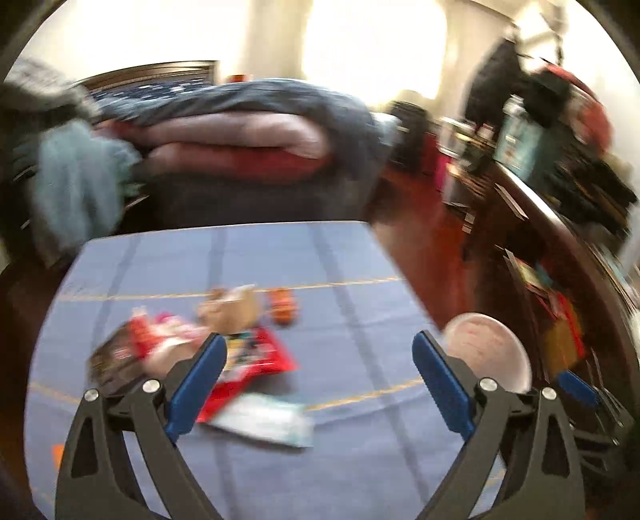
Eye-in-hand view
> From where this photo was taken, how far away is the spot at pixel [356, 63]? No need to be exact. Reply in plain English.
The z-distance from the camera to the spot at pixel [356, 63] is 84 inches.
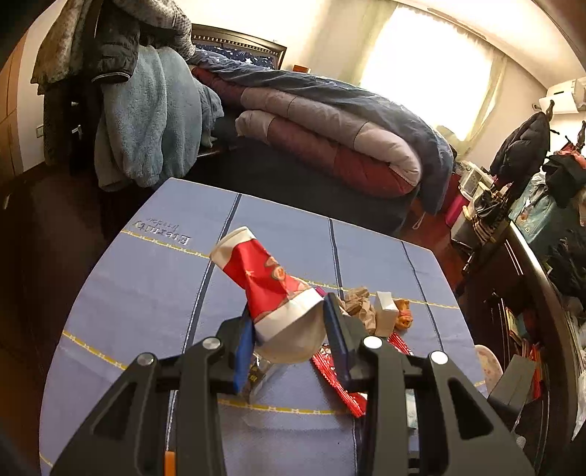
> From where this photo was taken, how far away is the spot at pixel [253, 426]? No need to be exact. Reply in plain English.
The z-distance from the camera to the spot at pixel [253, 426] is 6 inches.
